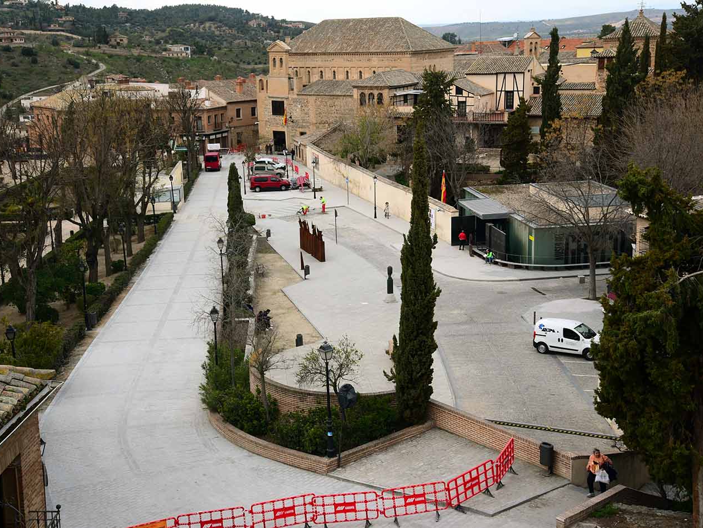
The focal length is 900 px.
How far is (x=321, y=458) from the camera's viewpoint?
1979cm

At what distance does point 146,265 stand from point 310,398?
21114 millimetres

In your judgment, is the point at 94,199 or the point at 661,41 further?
the point at 661,41

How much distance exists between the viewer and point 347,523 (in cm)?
1725

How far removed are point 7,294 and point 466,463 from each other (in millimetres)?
23017

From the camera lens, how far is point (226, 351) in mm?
25955

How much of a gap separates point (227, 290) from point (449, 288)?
37.6 feet

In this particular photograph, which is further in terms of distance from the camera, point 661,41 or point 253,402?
point 661,41

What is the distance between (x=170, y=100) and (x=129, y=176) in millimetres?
32880

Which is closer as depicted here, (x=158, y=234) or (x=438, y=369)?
(x=438, y=369)

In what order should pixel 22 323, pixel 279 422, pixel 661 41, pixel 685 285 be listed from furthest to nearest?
pixel 661 41
pixel 22 323
pixel 279 422
pixel 685 285

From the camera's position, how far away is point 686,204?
16.8m

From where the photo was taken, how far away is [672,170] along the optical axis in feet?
107

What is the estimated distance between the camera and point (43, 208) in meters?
31.0

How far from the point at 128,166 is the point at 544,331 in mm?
22124

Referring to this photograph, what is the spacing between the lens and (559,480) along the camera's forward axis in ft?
61.5

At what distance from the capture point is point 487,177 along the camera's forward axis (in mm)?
56630

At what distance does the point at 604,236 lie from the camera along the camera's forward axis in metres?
33.6

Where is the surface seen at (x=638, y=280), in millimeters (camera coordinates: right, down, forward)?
(5235, 295, 16439)

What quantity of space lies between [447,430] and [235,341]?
8468 mm

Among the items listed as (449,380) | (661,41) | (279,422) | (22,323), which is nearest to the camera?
(279,422)

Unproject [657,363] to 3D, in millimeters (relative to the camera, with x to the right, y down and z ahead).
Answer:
(5400, 1753, 15911)

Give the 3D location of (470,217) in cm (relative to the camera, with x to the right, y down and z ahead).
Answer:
(563, -220, 4264)
